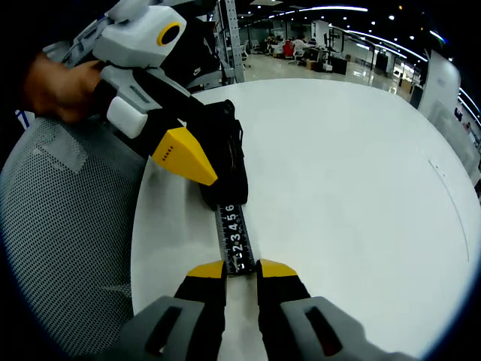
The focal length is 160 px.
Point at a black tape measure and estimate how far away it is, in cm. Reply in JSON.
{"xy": [236, 248], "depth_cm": 11.7}
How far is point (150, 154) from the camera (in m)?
0.097
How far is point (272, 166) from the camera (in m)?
0.188
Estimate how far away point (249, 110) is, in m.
0.285
